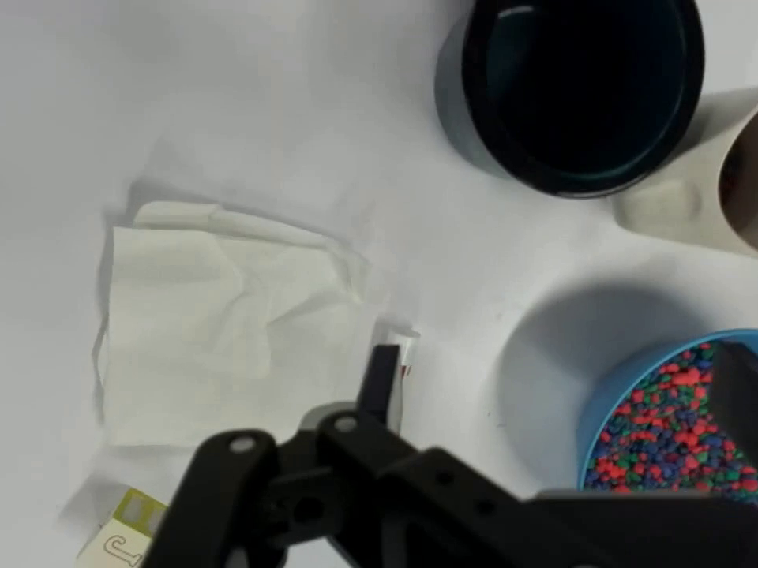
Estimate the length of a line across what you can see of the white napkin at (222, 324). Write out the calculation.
Physical span ≈ 13.5 cm
Endpoints: (108, 323), (371, 326)
Span in pixels = sqrt((371 - 108)^2 + (326 - 323)^2) = 263 px
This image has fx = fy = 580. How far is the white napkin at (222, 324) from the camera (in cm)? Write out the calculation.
Distance from the camera = focal length * physical span / span in pixels = 580 * 13.5 / 263 = 29.8 cm
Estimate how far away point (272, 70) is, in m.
0.289
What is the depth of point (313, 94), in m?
0.295
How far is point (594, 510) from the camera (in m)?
0.093
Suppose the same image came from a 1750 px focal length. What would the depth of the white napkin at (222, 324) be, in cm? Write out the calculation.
Distance from the camera = focal length * physical span / span in pixels = 1750 * 13.5 / 263 = 89.8 cm
